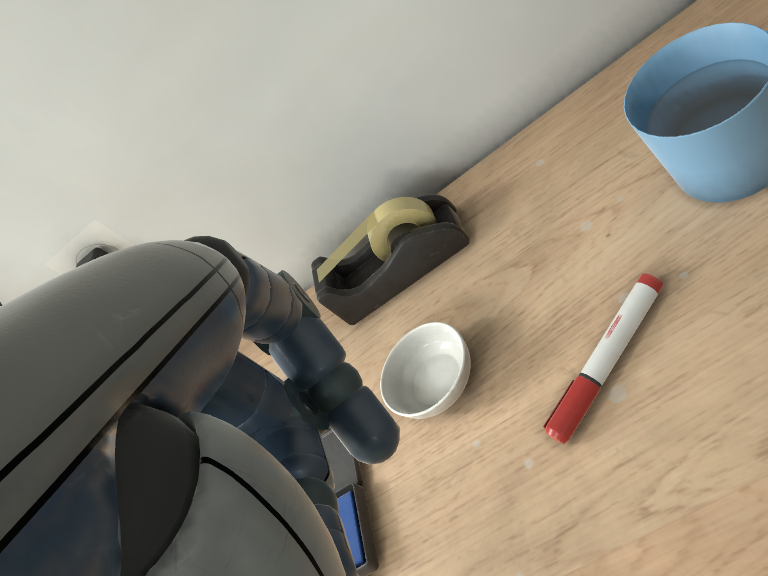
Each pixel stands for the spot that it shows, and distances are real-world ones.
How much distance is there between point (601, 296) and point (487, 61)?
0.25m

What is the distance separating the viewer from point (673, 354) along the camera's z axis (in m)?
0.47

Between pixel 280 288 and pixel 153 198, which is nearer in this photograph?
pixel 280 288

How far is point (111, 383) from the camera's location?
0.08 m

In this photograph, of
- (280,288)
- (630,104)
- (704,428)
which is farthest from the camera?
(630,104)

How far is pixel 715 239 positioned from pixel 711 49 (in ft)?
0.45

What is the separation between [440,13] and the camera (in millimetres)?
605

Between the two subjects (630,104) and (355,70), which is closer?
(630,104)

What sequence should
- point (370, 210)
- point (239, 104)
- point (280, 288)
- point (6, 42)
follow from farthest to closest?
1. point (370, 210)
2. point (239, 104)
3. point (6, 42)
4. point (280, 288)

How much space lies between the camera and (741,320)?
458 millimetres

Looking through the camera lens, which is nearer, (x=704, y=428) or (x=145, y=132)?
(x=704, y=428)

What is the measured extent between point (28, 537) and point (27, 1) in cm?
58.6

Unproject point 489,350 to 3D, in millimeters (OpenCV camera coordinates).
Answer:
(87, 52, 577)

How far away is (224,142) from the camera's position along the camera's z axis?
0.65 meters

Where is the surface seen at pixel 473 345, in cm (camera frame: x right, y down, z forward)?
(7.6, 4.9, 59.0)

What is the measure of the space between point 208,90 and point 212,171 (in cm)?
8.3

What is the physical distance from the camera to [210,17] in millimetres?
571

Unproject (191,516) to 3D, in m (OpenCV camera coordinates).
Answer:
(-0.021, 0.025, 0.078)

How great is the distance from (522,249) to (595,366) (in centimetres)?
15.5

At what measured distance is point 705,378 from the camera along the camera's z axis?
45.3cm

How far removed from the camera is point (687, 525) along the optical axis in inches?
16.30

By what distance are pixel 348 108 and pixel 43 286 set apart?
1.893 feet

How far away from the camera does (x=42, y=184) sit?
64.2 centimetres
